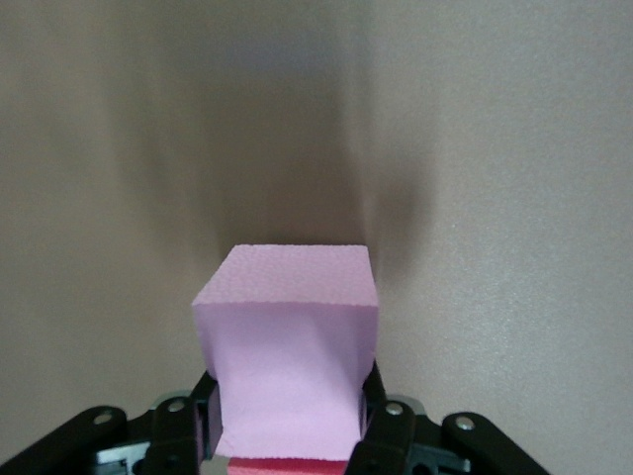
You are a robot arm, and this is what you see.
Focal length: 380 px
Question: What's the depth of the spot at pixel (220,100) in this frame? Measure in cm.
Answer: 16.7 cm

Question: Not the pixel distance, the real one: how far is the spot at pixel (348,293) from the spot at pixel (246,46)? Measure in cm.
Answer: 11.0 cm

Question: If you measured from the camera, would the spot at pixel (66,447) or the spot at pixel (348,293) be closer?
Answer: The spot at pixel (66,447)

